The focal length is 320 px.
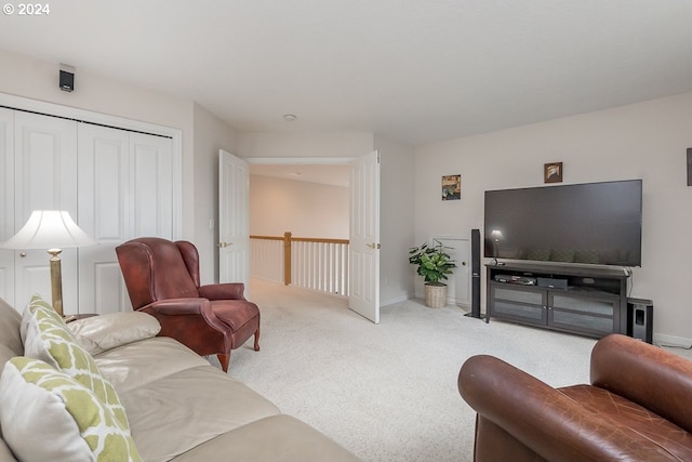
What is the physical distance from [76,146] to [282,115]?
71.8 inches

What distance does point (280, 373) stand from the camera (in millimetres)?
2387

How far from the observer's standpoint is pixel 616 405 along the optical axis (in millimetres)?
1196

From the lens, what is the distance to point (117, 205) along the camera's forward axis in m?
2.78

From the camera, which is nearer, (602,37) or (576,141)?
(602,37)

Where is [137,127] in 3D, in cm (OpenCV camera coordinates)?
(-185, -92, 285)

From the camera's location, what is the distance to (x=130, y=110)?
110 inches

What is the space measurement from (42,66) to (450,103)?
3364mm

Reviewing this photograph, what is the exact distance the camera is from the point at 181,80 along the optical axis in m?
2.69

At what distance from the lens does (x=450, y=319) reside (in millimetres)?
3775

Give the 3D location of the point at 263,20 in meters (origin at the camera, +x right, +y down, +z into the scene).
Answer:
(-0.48, -1.24, 1.88)

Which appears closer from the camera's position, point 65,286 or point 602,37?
point 602,37

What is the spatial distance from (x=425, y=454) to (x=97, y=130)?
3300mm

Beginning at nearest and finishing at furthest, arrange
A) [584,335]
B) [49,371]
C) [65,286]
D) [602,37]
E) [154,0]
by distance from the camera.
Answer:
[49,371] → [154,0] → [602,37] → [65,286] → [584,335]

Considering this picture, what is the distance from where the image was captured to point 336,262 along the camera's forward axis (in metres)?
5.14

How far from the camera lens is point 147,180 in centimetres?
296

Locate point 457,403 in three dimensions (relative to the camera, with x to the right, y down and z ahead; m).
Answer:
(0.69, 1.06, 1.99)

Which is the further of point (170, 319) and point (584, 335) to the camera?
point (584, 335)

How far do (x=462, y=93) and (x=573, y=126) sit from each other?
1.54 m

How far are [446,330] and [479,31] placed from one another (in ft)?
8.80

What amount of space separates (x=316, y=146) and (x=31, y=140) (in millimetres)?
2654

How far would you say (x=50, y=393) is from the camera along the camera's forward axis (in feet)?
1.93

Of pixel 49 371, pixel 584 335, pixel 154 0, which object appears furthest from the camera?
pixel 584 335
